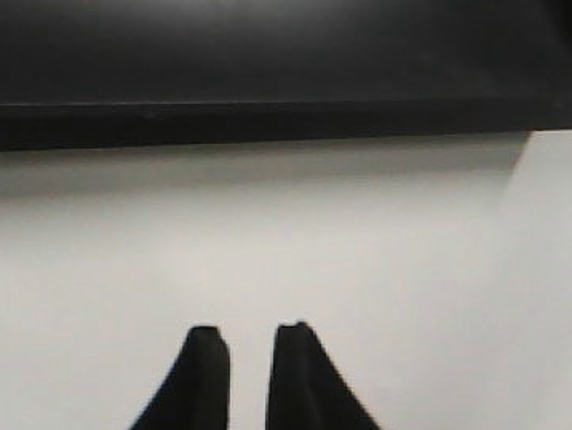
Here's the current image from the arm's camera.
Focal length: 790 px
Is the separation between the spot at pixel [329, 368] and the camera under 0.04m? no
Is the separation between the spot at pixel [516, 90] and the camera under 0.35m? no
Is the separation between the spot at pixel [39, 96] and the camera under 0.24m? no
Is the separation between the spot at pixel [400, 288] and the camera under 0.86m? yes
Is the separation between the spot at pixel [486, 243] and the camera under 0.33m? no
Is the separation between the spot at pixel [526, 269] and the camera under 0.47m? no
